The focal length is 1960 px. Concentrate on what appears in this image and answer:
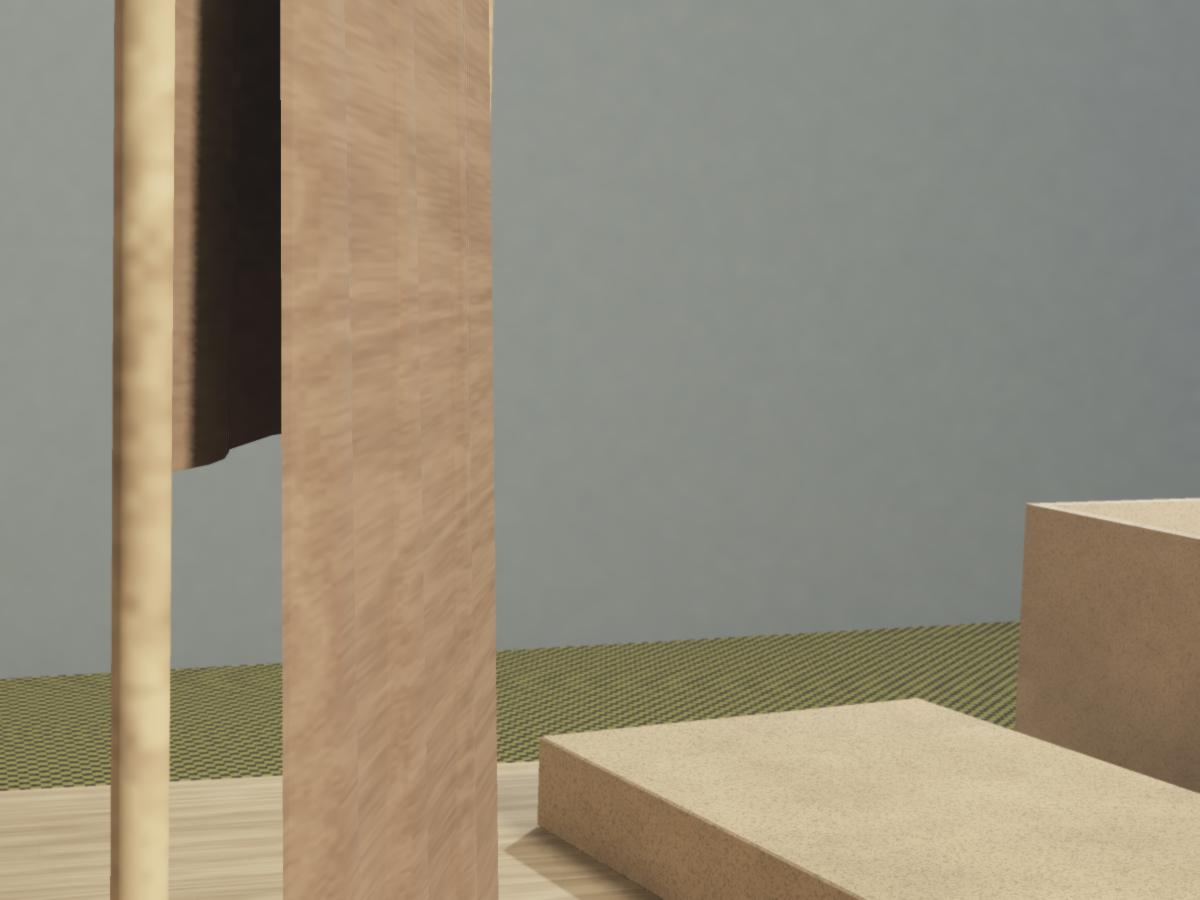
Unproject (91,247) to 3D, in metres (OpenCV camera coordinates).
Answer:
(-0.974, -0.388, 3.752)

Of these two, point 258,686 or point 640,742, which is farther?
point 258,686

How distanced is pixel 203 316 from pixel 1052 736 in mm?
660

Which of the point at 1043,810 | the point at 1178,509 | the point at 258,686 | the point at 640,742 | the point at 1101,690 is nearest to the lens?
the point at 1043,810

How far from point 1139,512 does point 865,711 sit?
0.16 m

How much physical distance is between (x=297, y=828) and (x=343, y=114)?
0.306 ft

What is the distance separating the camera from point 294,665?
0.24m

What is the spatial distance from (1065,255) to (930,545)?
76.5 cm

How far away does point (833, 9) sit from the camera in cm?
433.9

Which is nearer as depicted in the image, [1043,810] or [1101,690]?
[1043,810]

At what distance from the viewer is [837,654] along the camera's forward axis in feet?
13.90

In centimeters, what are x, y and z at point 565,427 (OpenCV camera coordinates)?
(-7.4, -4.8, 418.3)

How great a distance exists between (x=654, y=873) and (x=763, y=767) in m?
0.07

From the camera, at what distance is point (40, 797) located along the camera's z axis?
786 mm

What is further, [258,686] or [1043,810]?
[258,686]

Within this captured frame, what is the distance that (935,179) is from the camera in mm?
4488

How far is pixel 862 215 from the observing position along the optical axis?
442.1 centimetres

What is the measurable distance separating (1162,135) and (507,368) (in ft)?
5.81

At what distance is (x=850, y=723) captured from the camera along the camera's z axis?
79.9cm

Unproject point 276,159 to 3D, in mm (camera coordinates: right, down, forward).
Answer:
(-48, -43, 290)

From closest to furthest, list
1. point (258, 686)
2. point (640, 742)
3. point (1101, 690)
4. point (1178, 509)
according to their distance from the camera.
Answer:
point (640, 742) < point (1101, 690) < point (1178, 509) < point (258, 686)

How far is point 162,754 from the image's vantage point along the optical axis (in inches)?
8.19

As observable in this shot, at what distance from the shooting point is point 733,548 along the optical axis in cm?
437.4
